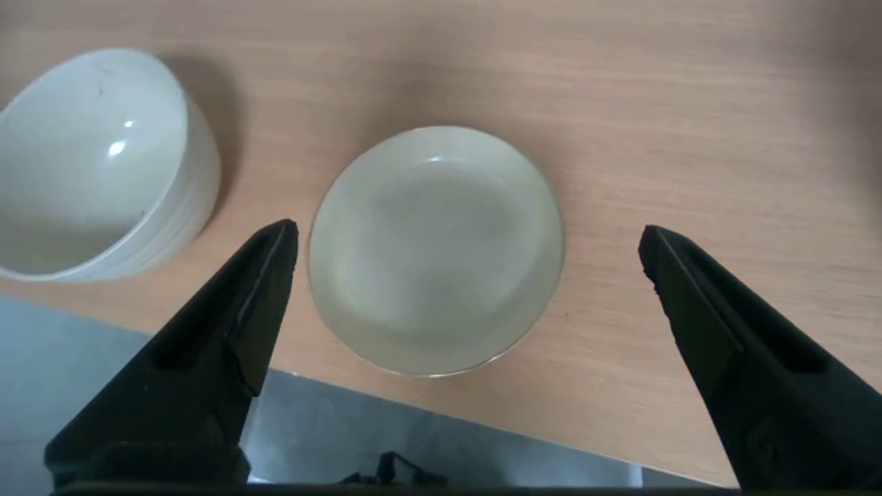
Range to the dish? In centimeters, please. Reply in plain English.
About 28.3 centimeters from the camera.
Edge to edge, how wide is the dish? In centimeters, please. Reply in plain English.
14.7 centimeters, roughly.
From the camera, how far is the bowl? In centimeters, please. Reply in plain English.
Roughly 32.2 centimeters.
